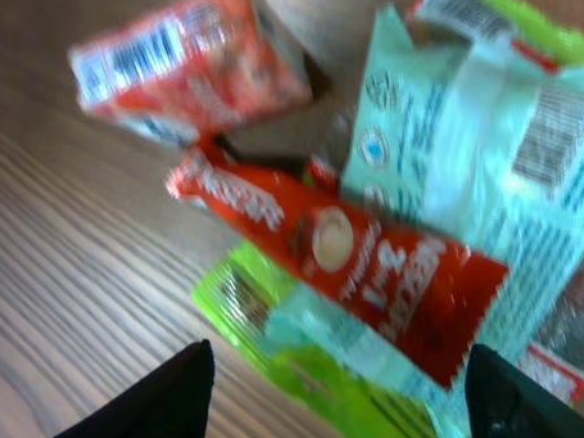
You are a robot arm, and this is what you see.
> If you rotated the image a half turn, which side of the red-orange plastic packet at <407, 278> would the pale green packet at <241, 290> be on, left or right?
Right
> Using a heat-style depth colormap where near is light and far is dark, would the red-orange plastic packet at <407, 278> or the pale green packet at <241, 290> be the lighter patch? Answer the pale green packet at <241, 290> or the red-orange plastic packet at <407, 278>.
The red-orange plastic packet
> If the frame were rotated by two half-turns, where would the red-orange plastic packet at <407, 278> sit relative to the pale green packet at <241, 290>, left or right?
Right
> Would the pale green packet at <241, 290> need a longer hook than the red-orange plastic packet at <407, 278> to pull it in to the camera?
Yes
